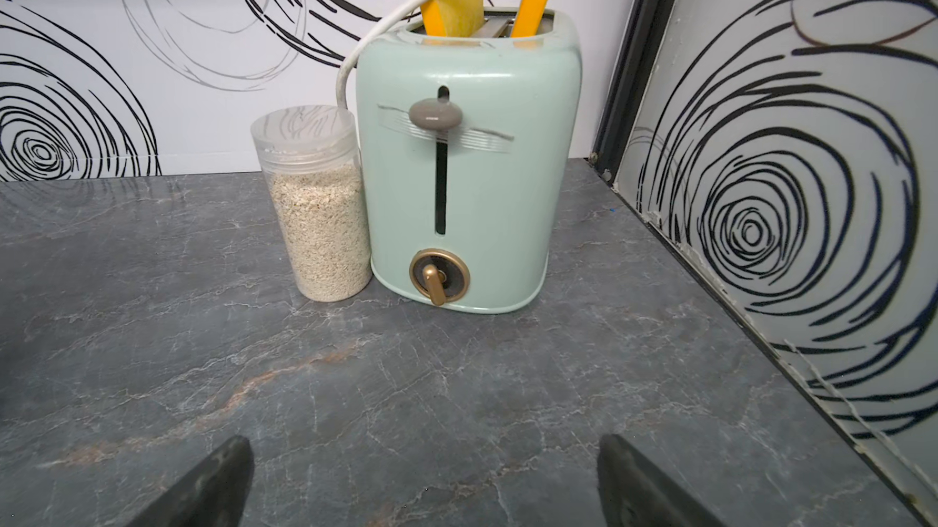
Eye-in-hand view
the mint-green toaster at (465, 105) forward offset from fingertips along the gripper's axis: 4.5 inches
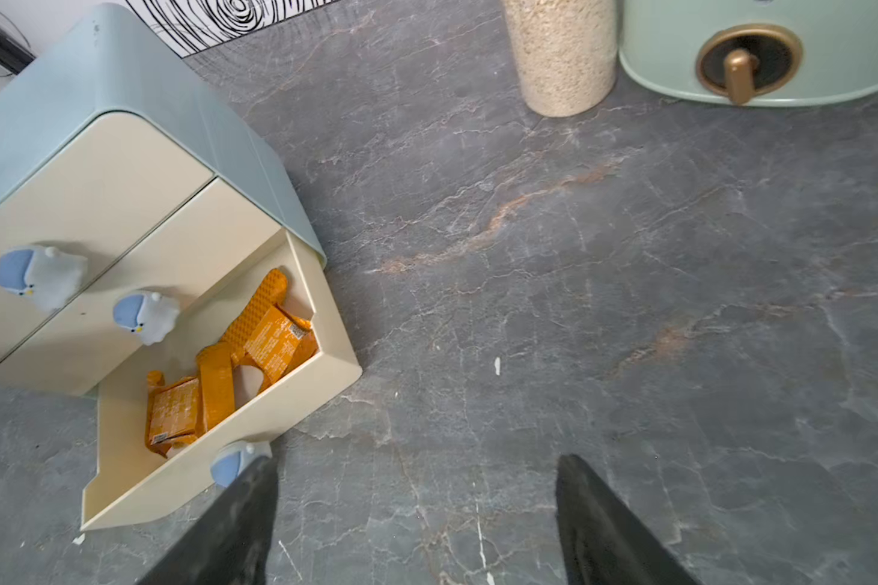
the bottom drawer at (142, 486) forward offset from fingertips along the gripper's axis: 3.1 inches
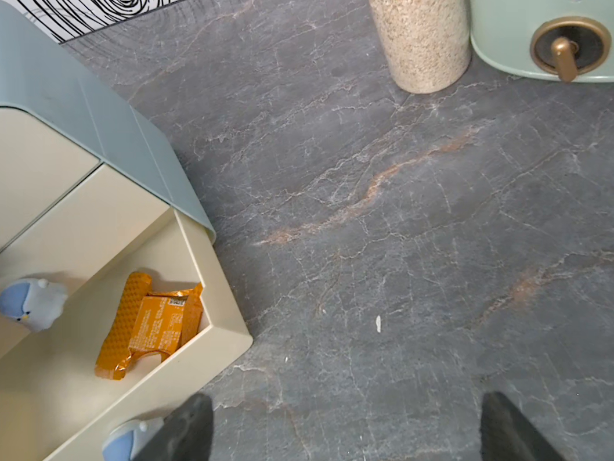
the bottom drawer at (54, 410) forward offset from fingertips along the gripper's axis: 4.8 inches
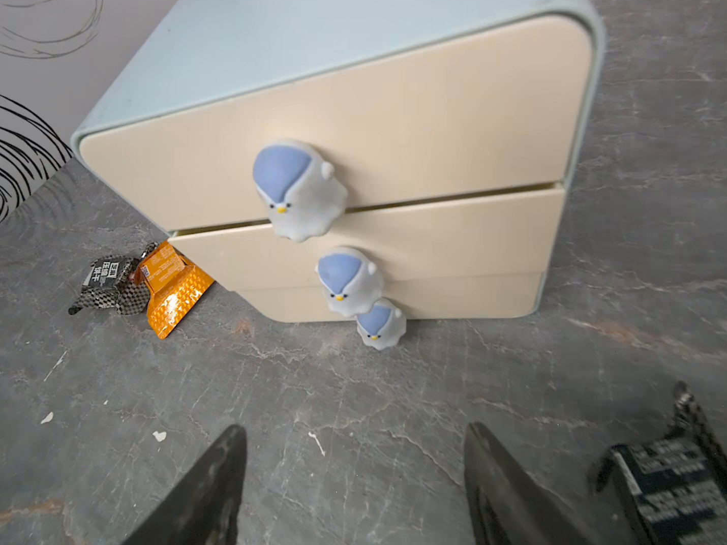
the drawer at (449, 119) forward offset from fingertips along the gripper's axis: 1.6 inches
